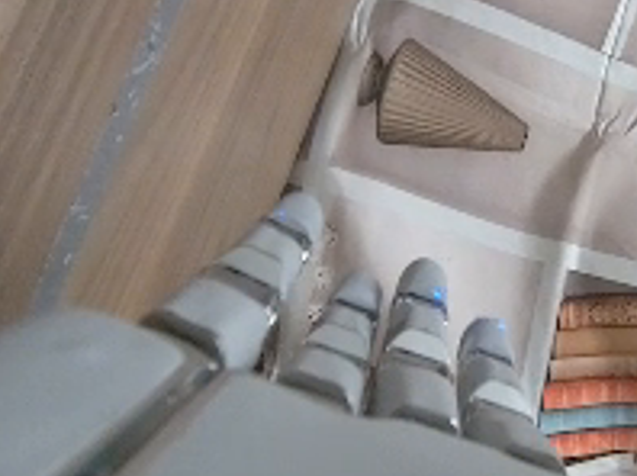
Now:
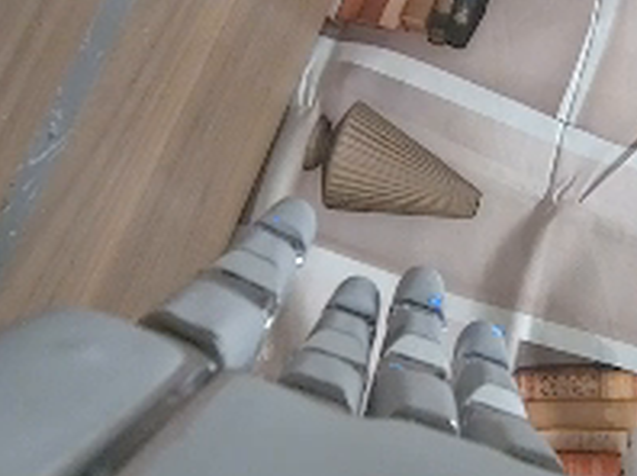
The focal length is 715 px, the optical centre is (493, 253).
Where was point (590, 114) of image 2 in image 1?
[635, 46]
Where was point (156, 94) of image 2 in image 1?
[233, 17]
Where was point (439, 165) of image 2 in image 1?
[488, 100]
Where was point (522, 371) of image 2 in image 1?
[570, 300]
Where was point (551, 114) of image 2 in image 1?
[596, 47]
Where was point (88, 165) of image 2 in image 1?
[178, 81]
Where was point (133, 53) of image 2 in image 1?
out of view
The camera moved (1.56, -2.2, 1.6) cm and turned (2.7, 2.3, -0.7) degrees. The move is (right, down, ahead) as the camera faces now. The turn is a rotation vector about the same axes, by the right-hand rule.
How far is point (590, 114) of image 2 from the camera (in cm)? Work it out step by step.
Match in image 1: (635, 46)
Lens distortion: small, but non-square pixels can throw off triangulation
Estimated depth ≈ 57.7 cm
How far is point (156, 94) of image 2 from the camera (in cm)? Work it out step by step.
Match in image 1: (233, 17)
Lens distortion: small, but non-square pixels can throw off triangulation
Estimated depth ≈ 31.1 cm
